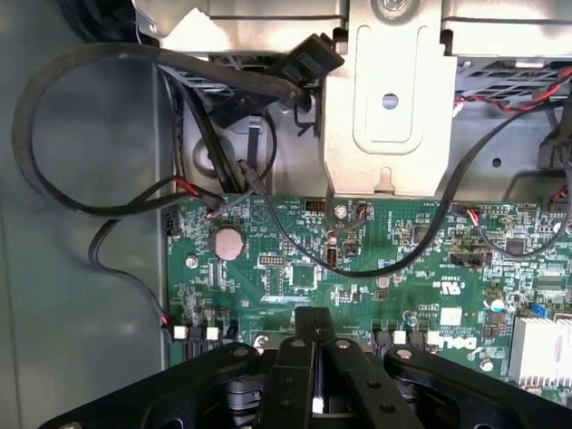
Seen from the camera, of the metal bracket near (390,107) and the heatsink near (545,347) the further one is the heatsink.
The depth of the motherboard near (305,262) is 23.0 centimeters.
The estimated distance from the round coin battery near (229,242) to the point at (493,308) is 17.1 centimeters.
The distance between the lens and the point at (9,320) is 11.2 centimeters.
